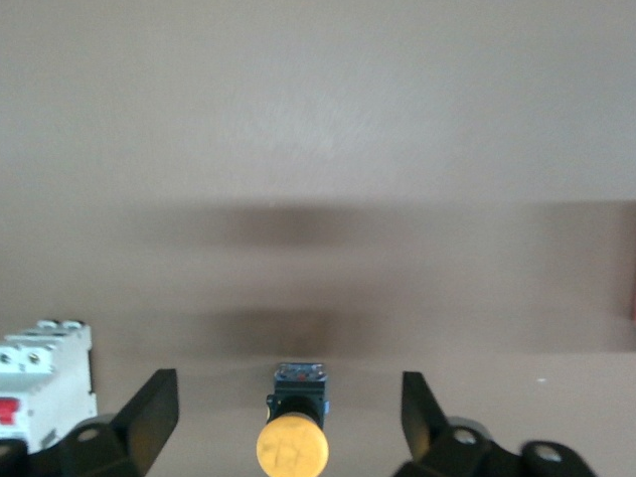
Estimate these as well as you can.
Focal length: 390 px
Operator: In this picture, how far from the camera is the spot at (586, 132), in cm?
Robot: Approximately 25.9 centimetres
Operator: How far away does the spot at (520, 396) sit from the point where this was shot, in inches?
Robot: Approximately 11.3 inches
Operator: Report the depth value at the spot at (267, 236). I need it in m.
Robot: Approximately 0.265 metres
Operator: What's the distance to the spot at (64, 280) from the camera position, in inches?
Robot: Approximately 10.5 inches
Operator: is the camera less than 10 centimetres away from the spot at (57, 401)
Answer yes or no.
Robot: No
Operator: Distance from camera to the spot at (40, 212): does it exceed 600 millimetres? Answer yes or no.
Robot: No
